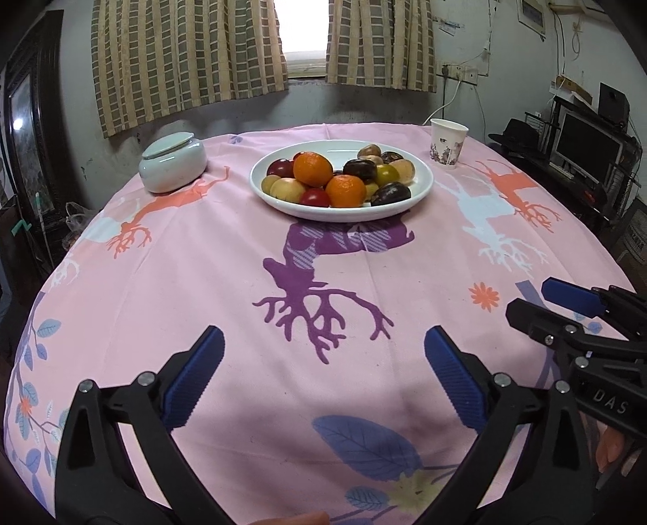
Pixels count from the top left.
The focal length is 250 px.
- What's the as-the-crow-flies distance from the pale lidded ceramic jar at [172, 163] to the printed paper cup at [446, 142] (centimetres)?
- Roughly 47.0 cm.
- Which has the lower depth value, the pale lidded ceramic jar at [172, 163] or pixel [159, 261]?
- Pixel [159, 261].
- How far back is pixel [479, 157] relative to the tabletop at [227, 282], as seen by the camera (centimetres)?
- Roughly 21.7 cm.
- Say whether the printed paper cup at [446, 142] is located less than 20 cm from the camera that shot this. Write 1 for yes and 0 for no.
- 0
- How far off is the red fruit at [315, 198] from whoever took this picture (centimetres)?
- About 25.7 cm from the camera.
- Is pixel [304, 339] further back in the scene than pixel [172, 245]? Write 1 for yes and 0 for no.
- 0
